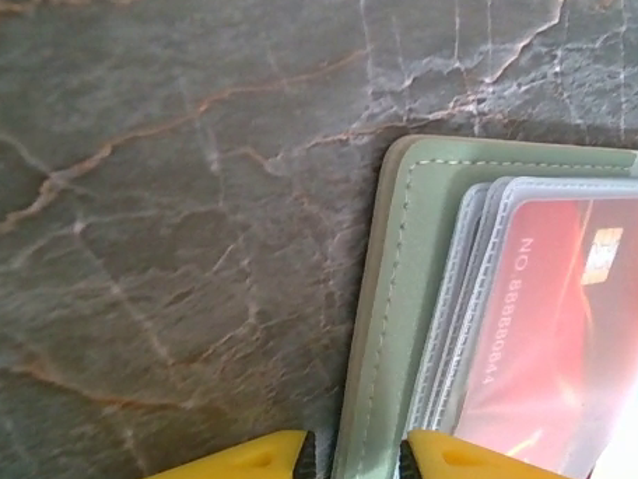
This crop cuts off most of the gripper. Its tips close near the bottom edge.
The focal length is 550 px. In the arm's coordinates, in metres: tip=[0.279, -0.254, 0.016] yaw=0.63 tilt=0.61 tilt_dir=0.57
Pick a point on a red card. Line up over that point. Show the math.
Red card: pixel (567, 321)
Going straight down, the gripper lands at: (353, 452)
Gap right in the picture: about 0.044 m
Gap up in the picture: about 0.013 m
Picture right, in the arm's axes = (cos(yaw), sin(yaw)) = (cos(0.63), sin(0.63)) = (0.808, 0.589)
Picture up, in the arm's axes = (-sin(yaw), cos(yaw)) = (-0.589, 0.808)
Move = gap right * picture right + gap up * picture up = 0.044 * (0.808, 0.589) + 0.013 * (-0.589, 0.808) = (0.028, 0.036) m
Goal = tip + move = (0.279, -0.254) + (0.028, 0.036) = (0.307, -0.218) m
Length of the move = sqrt(0.028^2 + 0.036^2) = 0.046 m
Lined up already (within 0.02 m)? 0.046 >= 0.02, so no
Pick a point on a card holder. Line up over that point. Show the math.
Card holder: pixel (392, 279)
Going straight down, the gripper lands at: (353, 452)
Gap right in the picture: about 0.009 m
Gap up in the picture: about 0.031 m
Picture right, in the arm's axes = (cos(yaw), sin(yaw)) = (cos(0.63), sin(0.63)) = (0.808, 0.589)
Picture up, in the arm's axes = (-sin(yaw), cos(yaw)) = (-0.589, 0.808)
Move = gap right * picture right + gap up * picture up = 0.009 * (0.808, 0.589) + 0.031 * (-0.589, 0.808) = (-0.011, 0.030) m
Goal = tip + move = (0.279, -0.254) + (-0.011, 0.030) = (0.268, -0.224) m
Length of the move = sqrt((-0.011)^2 + 0.030^2) = 0.032 m
Lined up already (within 0.02 m)? 0.032 >= 0.02, so no
